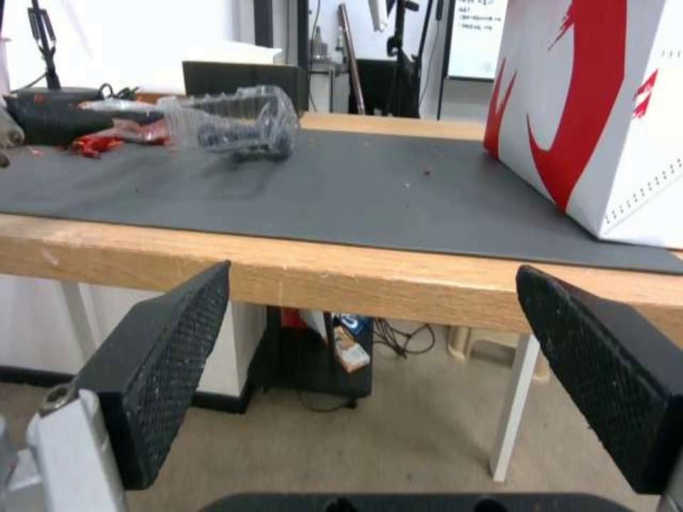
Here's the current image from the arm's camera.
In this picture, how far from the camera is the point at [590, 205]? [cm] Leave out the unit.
26.0
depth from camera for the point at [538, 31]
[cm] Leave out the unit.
32.8
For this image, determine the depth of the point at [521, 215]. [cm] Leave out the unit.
29.3
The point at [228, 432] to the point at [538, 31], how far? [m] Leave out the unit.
1.120
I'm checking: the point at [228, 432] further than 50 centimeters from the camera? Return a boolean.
true
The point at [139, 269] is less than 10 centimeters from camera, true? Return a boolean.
false
